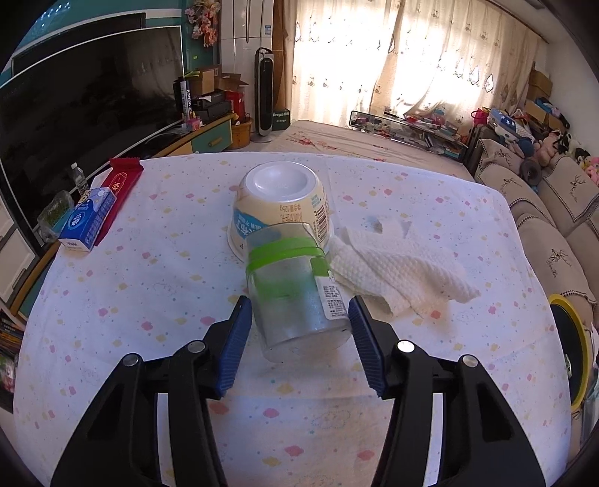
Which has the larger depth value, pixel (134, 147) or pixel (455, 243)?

pixel (134, 147)

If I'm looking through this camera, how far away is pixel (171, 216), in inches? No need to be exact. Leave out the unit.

8

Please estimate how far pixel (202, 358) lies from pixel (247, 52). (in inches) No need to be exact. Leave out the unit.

94

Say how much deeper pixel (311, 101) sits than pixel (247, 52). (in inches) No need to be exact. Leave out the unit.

27

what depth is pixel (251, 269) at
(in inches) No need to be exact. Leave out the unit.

5

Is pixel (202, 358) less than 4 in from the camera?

yes

